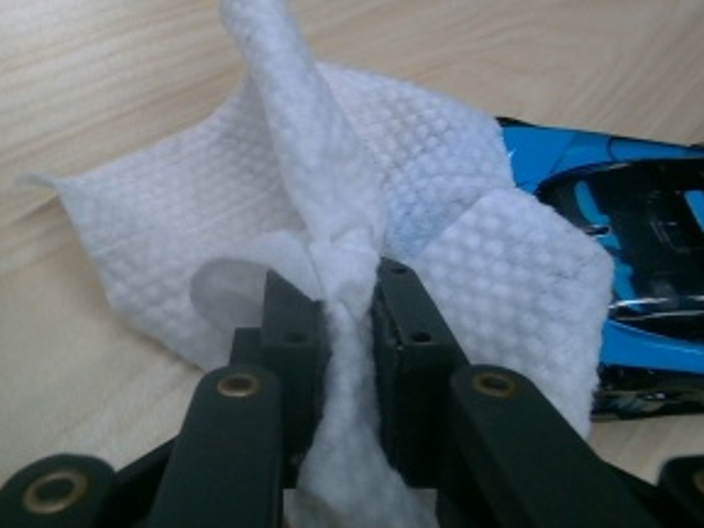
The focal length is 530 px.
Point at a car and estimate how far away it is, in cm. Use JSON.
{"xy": [690, 209], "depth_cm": 10.8}
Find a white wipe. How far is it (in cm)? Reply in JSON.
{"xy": [341, 169], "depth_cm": 9.9}
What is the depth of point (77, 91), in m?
0.14
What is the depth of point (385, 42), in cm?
17.1
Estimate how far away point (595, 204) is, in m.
0.12
